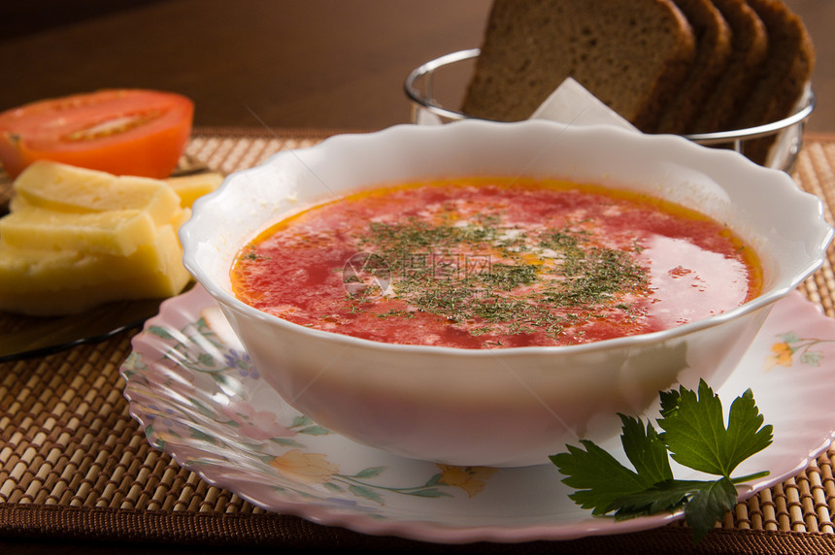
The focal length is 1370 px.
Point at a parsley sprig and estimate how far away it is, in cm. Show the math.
Position in the image: (678, 442)
Endpoints: (571, 495), (771, 427)
Size in the image = sqrt((771 - 571)^2 + (495 - 427)^2) = 211 px
Physical size: about 4.5 cm
Depth = focal length * physical size / size in the image = 1370 * 4.5 / 211 = 29.2 cm
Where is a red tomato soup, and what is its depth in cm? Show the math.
Position in the image: (495, 263)
Endpoints: (231, 271), (755, 263)
Size in the image = sqrt((755 - 231)^2 + (271 - 263)^2) = 524 px
Physical size: about 13.3 cm
Depth = focal length * physical size / size in the image = 1370 * 13.3 / 524 = 34.8 cm
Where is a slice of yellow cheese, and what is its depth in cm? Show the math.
Position in the image: (93, 192)
Endpoints: (14, 184), (179, 200)
Size in the image = sqrt((179 - 14)^2 + (200 - 184)^2) = 166 px
Physical size: about 5.3 cm
Depth = focal length * physical size / size in the image = 1370 * 5.3 / 166 = 43.7 cm
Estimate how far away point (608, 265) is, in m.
0.345
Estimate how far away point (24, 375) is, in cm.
38.2
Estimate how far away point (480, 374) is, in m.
0.280
